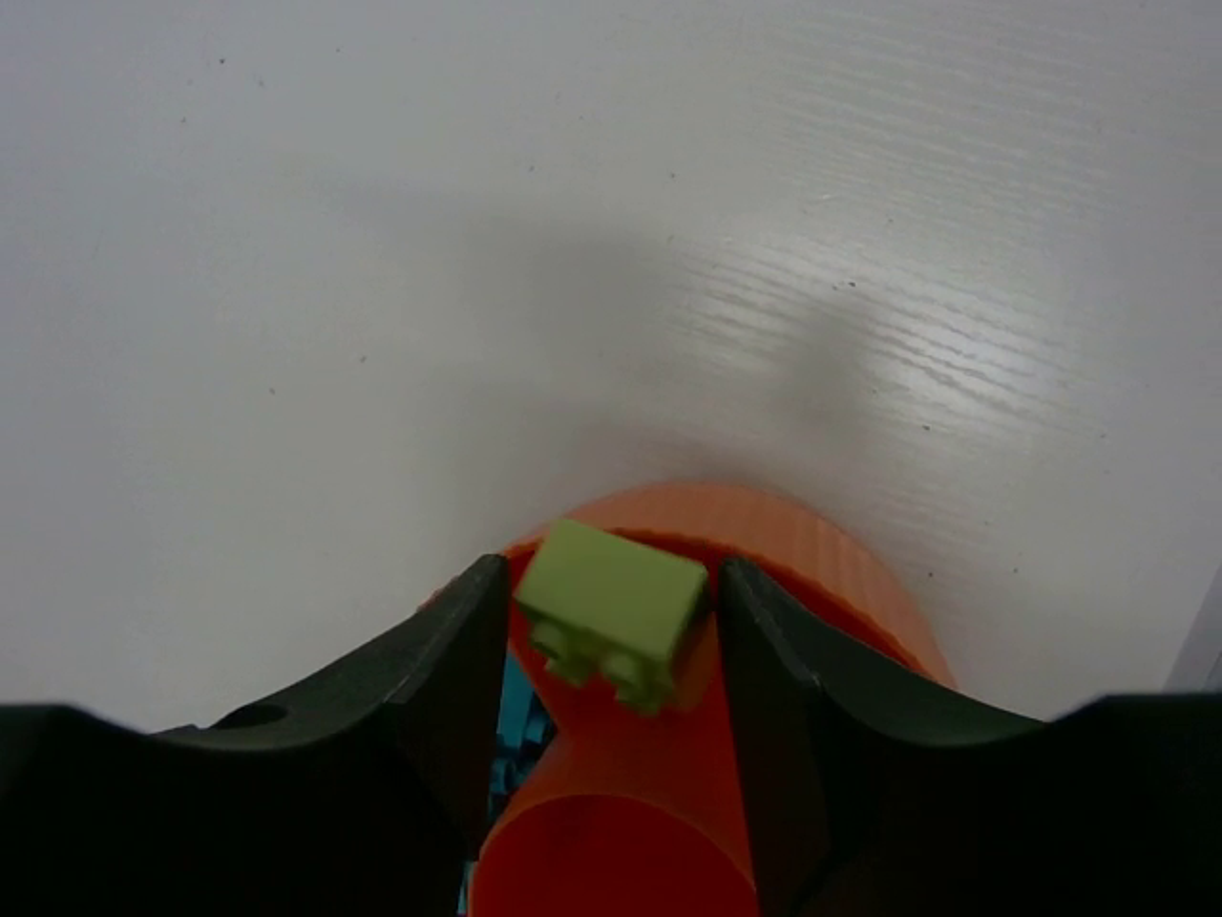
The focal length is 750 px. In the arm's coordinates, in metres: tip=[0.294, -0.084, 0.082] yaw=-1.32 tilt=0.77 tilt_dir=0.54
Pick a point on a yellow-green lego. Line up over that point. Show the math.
Yellow-green lego: at (608, 602)
Going straight down, the gripper lands at: (611, 576)
Gap right in the image ≈ 0.004 m
Gap up in the image ≈ -0.002 m
Image right, in the arm's axes = (cos(yaw), sin(yaw)) = (cos(-1.32), sin(-1.32)) = (0.248, -0.969)
Image up, in the arm's axes = (-sin(yaw), cos(yaw)) = (0.969, 0.248)
Move = gap right · image right + gap up · image up = 0.004 · (0.248, -0.969) + (-0.002) · (0.969, 0.248) = (-0.001, -0.004) m
Target = tip + move = (0.294, -0.084) + (-0.001, -0.004) = (0.293, -0.088) m
Length of the move = √((-0.001)² + (-0.004)²) = 0.004 m
Already lined up (within 0.02 m)? 0.004 < 0.02, so yes
